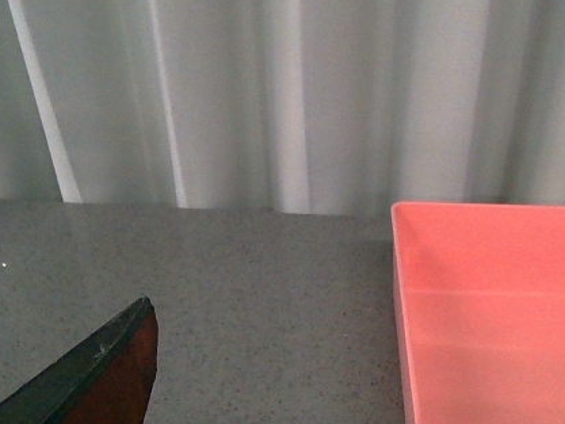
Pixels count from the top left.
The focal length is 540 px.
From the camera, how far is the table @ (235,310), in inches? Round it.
22
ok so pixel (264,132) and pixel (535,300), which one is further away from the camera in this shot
pixel (264,132)
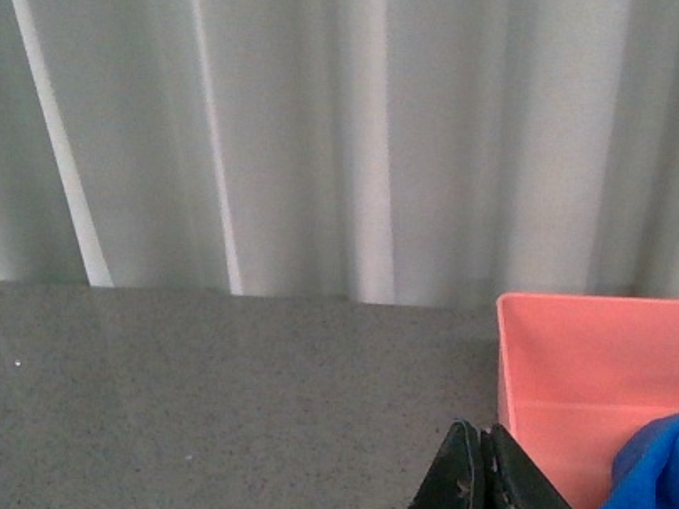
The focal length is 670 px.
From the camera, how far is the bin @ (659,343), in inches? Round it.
20
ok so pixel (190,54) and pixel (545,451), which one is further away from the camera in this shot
pixel (190,54)
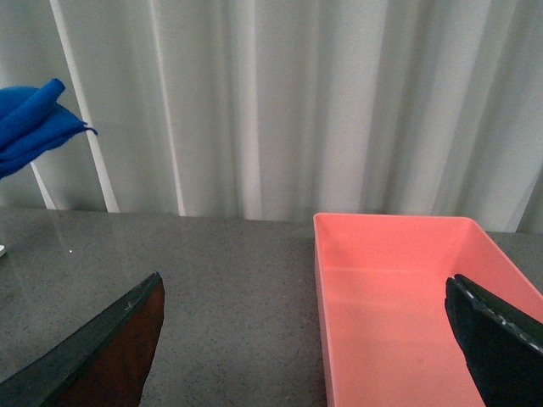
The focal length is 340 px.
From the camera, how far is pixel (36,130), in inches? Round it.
16
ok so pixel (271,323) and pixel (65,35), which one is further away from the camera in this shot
pixel (65,35)
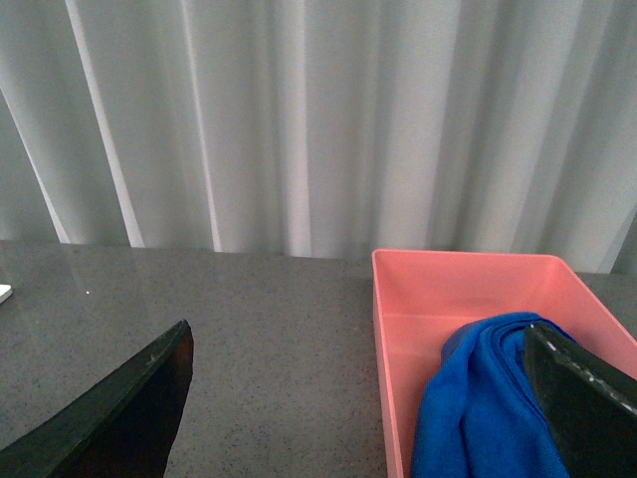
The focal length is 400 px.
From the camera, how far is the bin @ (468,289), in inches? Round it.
21
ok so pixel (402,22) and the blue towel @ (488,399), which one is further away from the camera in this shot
pixel (402,22)
